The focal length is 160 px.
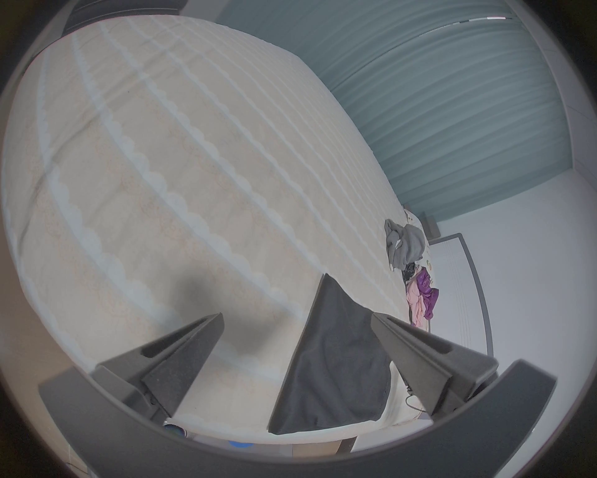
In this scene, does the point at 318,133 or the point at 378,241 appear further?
the point at 378,241

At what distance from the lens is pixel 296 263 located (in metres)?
0.209

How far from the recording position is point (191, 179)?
0.458 feet

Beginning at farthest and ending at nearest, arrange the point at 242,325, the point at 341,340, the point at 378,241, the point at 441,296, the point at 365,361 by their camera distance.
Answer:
the point at 441,296 → the point at 378,241 → the point at 365,361 → the point at 341,340 → the point at 242,325

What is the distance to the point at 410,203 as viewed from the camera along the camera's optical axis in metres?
1.481

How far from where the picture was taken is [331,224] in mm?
295

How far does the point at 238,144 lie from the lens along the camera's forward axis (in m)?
0.194

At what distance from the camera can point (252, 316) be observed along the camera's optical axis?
14.7cm

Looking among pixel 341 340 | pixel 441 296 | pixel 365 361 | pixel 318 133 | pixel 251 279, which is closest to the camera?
pixel 251 279

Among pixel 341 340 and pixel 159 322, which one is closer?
pixel 159 322

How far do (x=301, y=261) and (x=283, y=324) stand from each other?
0.085 meters

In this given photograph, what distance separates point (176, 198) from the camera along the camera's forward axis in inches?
4.93

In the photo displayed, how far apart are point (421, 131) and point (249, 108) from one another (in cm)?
153.4

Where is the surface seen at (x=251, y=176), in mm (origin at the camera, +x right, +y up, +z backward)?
(-59, 80, -195)

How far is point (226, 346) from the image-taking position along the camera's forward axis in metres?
0.121

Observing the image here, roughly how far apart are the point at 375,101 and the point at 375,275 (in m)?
1.457

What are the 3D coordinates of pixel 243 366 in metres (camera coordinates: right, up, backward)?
(-0.051, -0.120, -0.123)

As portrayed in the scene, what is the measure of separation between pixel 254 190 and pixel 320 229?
12.5 centimetres

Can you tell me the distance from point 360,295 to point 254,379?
0.248 metres

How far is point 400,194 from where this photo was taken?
146.9 cm

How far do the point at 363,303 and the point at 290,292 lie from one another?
0.191 meters

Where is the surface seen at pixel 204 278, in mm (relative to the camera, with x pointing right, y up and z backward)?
(-82, -35, -127)

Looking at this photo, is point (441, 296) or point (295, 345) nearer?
point (295, 345)
